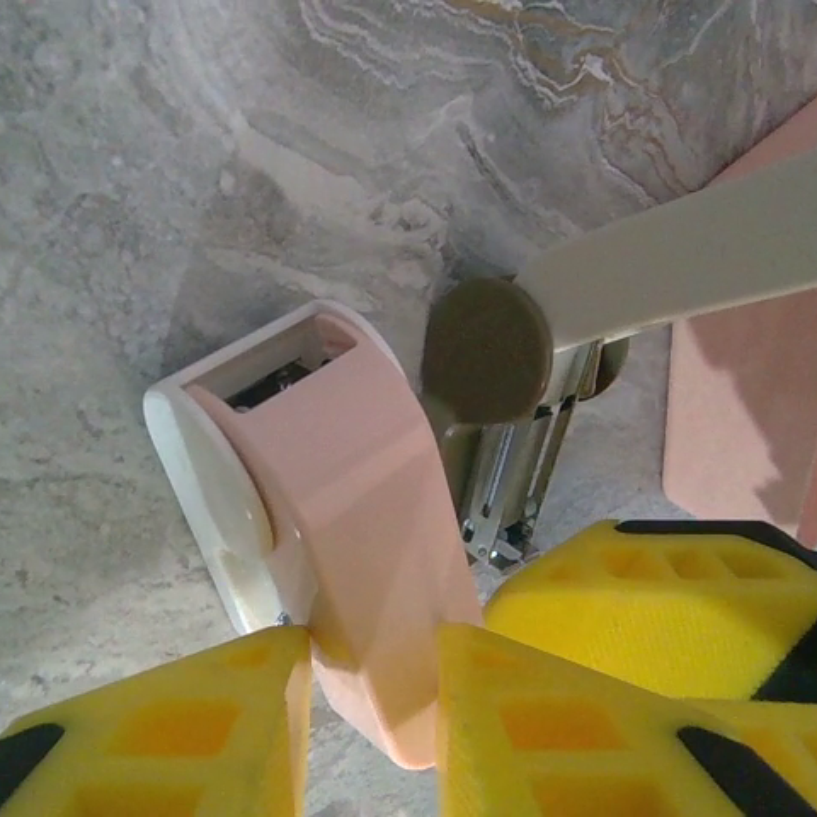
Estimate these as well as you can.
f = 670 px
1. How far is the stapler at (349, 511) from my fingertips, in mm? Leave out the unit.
29
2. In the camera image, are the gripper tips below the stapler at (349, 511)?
yes
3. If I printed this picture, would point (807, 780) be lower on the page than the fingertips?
yes
